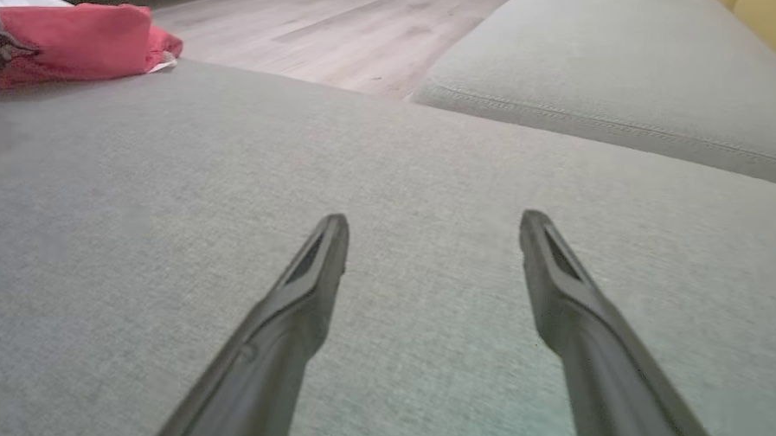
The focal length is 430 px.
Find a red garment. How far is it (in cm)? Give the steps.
Pixel: (13, 46)
Opposite edges: (41, 7), (47, 79)
Apparent size = sqrt((47 - 41)**2 + (79 - 7)**2) = 72 px
Real size ~ 6.2 cm
Distance from the camera = focal length * real size / apparent size = 430 * 6.2 / 72 = 37.0 cm
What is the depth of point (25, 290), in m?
0.179
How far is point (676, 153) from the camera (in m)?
0.460
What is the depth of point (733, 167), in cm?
44.6
